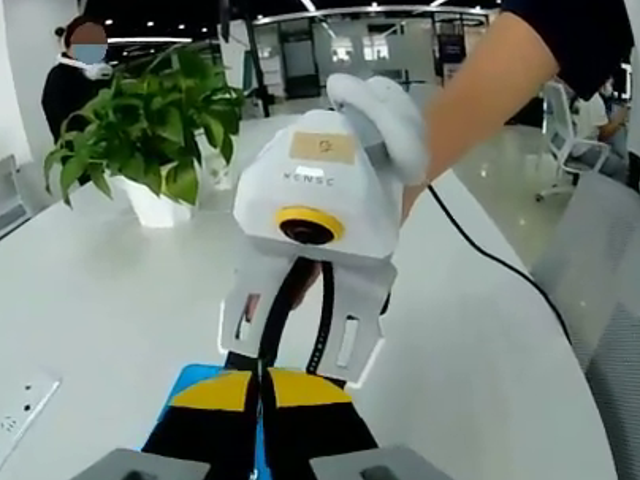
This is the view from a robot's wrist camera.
How much distance separates the camera from the spot at [347, 122] (millimetres)? Just the number. -> 133
Between the spot at [525, 278] and the spot at [276, 300], what's closest to the camera? -> spot at [276, 300]
The spot at [144, 273] is how far from the camera (millimetres)? Just the number. -> 473
Which object, the spot at [507, 284] or the spot at [376, 19], has more distance to the camera? -> spot at [376, 19]
Now find how far the spot at [276, 300] is from the spot at [431, 35]. Answer in millimetres. Just the number. -> 6385
Say the depth of the spot at [431, 35]. Answer in millimetres. Just the number. -> 4979
How much is the distance from the spot at [376, 19] to the spot at [525, 278] (millimetres)? Just the number. -> 5978
How much is the distance from the spot at [347, 122] to the spot at [144, 273] (millimetres)? Just the number. -> 455
